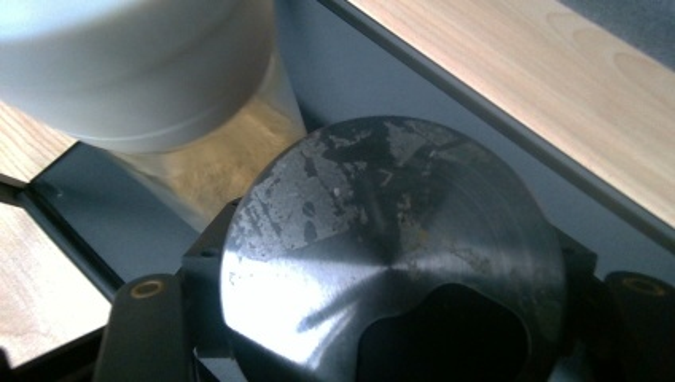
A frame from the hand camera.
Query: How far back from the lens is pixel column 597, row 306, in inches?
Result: 2.7
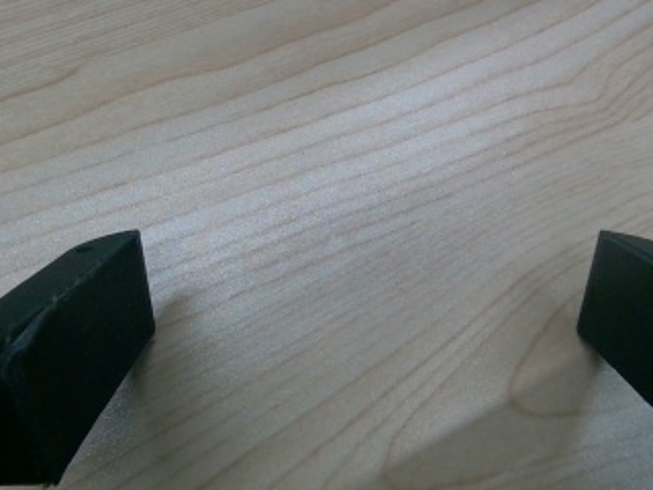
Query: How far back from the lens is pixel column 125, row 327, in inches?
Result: 3.1
